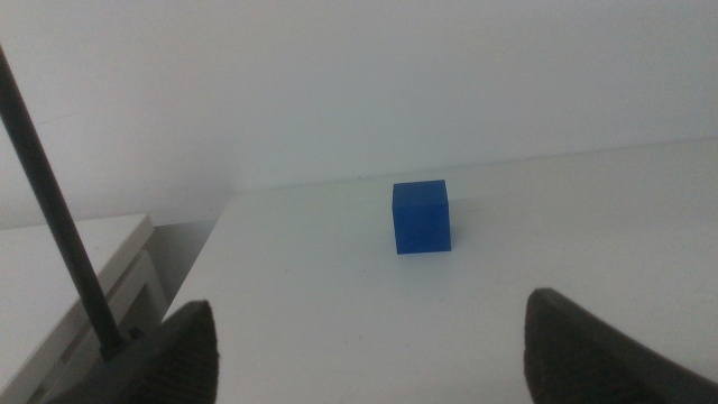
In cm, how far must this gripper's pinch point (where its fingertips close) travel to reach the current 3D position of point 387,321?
28.6

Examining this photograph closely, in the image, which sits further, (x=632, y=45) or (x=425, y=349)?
(x=632, y=45)

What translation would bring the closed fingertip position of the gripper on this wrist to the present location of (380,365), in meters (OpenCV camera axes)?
(0.008, 0.084, 0.238)

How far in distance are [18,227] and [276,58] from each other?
454mm

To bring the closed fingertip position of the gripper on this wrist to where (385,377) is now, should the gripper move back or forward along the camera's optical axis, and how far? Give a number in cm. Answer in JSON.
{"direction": "forward", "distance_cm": 22.7}

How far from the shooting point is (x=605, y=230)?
466 mm

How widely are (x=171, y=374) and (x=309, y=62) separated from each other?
1.784 ft

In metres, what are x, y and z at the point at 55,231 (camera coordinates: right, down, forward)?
(-0.263, 0.023, 0.435)

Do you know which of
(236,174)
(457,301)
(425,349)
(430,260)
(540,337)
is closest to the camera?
(540,337)

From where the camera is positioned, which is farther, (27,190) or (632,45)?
(27,190)

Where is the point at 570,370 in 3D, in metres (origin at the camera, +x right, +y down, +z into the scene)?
(0.039, 0.031, 0.096)

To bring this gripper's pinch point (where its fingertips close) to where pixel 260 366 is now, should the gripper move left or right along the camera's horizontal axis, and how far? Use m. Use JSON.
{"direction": "left", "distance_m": 0.080}

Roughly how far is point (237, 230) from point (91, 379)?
0.51 meters

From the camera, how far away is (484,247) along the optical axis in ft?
1.55

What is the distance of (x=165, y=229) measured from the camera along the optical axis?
709mm

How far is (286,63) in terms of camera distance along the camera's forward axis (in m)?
0.60

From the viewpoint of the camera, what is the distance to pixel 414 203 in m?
0.45

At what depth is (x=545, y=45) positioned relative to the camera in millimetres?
578

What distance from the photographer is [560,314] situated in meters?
0.10

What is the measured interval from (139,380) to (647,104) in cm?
65.6

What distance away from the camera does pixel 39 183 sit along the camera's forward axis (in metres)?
0.41

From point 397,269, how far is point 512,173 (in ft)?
0.76

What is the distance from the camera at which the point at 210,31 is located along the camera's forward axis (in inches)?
23.11

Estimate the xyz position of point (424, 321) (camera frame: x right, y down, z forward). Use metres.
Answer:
(0.046, 0.090, 0.390)

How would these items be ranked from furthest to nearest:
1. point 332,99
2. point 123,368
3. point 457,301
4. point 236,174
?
point 236,174 → point 332,99 → point 457,301 → point 123,368

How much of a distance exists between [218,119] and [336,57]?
6.60 inches

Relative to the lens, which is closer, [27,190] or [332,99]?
[332,99]
